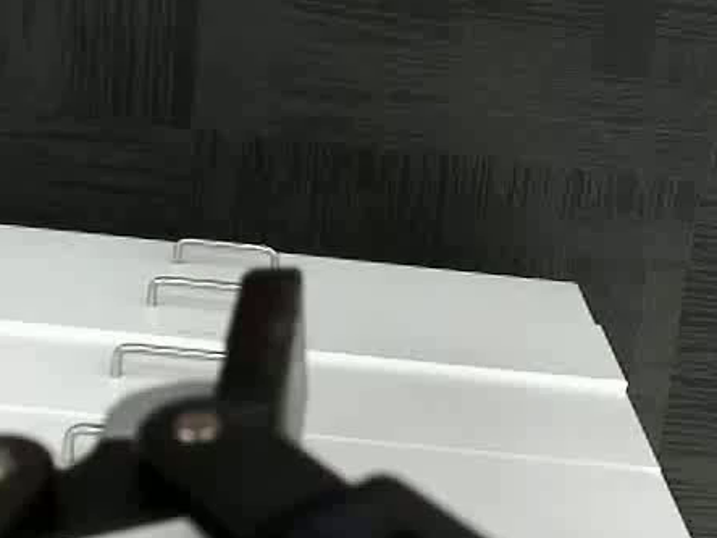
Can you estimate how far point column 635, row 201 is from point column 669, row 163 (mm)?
approx. 62 millimetres
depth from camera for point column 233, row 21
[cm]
approx. 140.5 centimetres
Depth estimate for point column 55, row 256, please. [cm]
approx. 128.4 centimetres
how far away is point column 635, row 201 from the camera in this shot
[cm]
approx. 146.5 centimetres
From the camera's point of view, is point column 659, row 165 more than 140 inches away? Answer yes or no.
no
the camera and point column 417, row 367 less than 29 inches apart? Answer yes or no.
no
